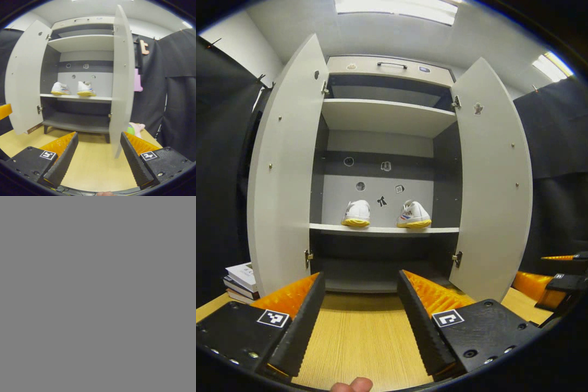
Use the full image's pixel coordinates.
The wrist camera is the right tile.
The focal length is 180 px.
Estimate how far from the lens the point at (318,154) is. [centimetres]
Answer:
The depth is 53 centimeters.
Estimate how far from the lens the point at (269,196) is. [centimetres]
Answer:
The depth is 22 centimeters.
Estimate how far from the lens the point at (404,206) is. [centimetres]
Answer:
The depth is 53 centimeters.
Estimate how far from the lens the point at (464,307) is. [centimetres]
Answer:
The depth is 7 centimeters.
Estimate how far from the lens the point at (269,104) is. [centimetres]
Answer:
The depth is 18 centimeters.
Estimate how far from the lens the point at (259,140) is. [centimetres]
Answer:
The depth is 18 centimeters.
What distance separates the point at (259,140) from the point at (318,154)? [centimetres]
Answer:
Roughly 36 centimeters.
